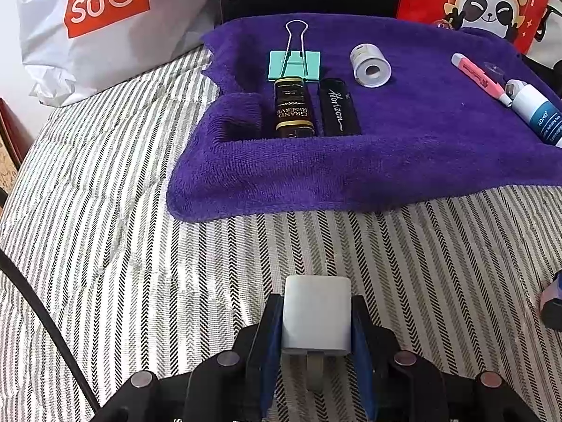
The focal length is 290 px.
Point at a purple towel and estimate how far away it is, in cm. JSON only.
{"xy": [414, 159], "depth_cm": 13.5}
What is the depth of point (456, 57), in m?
0.247
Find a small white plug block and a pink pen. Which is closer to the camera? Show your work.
Small white plug block: pixel (316, 313), depth ~ 10.3 cm
Pink pen: pixel (479, 77), depth ~ 23.1 cm
Comparison: 10.3 < 23.1
Closer to the camera: small white plug block
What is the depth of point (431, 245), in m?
0.146
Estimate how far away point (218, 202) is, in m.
0.141
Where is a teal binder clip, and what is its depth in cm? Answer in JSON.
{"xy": [294, 65], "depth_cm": 20.5}
